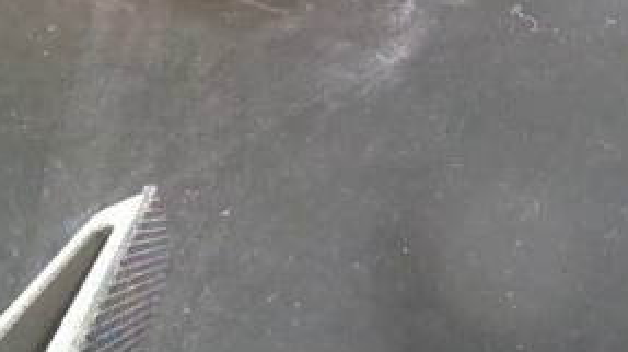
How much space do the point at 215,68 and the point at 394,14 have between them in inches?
2.57

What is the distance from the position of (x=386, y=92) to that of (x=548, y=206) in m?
0.065

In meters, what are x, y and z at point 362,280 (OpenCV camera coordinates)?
(0.015, 0.031, 0.209)

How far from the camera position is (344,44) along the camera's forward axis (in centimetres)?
25.0

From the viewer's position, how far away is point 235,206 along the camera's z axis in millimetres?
222

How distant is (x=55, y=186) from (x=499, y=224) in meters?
0.138

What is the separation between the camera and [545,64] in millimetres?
242

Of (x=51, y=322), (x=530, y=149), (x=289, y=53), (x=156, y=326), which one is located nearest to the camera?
(x=51, y=322)

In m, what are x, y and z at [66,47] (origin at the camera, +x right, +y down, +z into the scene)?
(-0.083, -0.043, 0.254)

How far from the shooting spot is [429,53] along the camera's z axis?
0.247 meters

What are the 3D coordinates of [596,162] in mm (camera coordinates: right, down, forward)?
(91, -4, 224)

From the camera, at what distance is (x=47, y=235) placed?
0.221 m

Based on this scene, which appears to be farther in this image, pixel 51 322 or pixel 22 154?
pixel 22 154

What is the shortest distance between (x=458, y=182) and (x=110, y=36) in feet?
0.423

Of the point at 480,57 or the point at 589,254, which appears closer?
the point at 589,254

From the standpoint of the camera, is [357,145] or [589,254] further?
[357,145]

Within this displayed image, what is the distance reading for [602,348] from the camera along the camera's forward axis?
0.641ft

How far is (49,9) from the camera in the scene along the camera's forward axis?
0.860 feet

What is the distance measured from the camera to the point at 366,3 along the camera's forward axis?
0.845 feet

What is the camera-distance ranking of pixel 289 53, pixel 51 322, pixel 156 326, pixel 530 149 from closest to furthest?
pixel 51 322 → pixel 156 326 → pixel 530 149 → pixel 289 53

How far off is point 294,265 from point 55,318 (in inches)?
4.49

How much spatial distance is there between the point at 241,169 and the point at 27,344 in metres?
0.134

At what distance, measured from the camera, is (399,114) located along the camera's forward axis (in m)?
0.235
